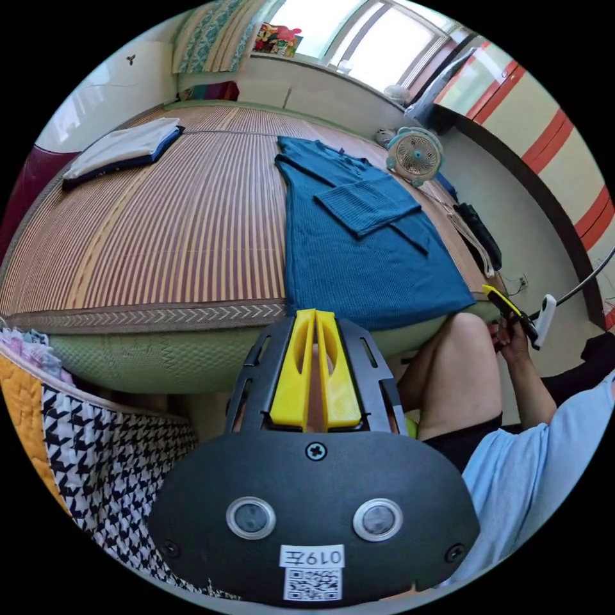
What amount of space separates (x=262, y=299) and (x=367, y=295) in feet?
0.608

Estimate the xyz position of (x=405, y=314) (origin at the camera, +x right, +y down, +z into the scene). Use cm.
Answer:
(19.2, 0.3, 33.9)

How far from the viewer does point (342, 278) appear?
0.308m

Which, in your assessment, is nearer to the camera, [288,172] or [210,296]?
[210,296]

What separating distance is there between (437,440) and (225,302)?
20.93 inches

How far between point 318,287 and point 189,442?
24.86 inches

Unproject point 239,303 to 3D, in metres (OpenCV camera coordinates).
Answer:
(-0.095, -0.012, 0.228)

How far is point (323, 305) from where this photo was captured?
0.271 m

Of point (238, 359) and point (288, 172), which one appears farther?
point (288, 172)

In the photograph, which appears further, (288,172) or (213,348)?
(288,172)

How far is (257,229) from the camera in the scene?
0.277 m

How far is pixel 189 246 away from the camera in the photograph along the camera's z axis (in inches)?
8.81

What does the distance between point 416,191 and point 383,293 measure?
875 mm

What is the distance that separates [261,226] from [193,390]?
28.8 centimetres

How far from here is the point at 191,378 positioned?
0.207 metres

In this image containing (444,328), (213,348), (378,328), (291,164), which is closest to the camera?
(213,348)

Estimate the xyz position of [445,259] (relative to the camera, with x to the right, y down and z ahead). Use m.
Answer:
(0.457, -0.180, 0.495)

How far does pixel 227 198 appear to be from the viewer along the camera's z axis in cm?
27.9

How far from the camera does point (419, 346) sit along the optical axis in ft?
1.548

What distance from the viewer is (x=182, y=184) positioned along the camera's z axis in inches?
10.01

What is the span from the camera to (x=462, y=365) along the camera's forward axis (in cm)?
34.7

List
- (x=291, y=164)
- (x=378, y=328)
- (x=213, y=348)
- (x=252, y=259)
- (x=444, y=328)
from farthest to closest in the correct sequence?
(x=444, y=328) > (x=291, y=164) > (x=378, y=328) > (x=252, y=259) > (x=213, y=348)

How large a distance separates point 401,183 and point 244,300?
3.237 ft
